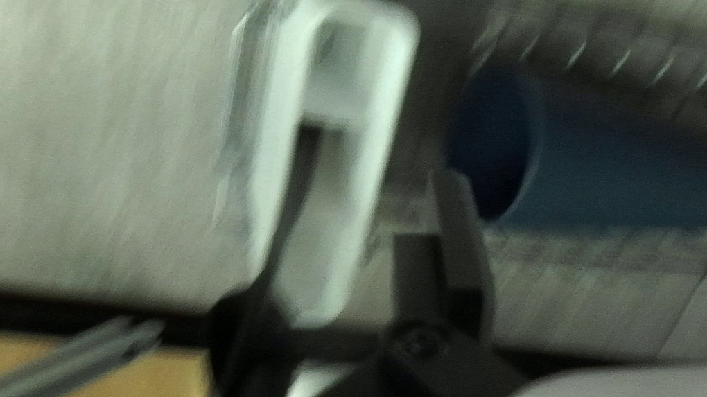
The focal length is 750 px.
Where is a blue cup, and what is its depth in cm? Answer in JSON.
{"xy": [578, 164], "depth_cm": 35.8}
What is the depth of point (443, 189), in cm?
14.1
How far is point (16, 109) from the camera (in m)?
0.382
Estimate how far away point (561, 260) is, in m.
0.503
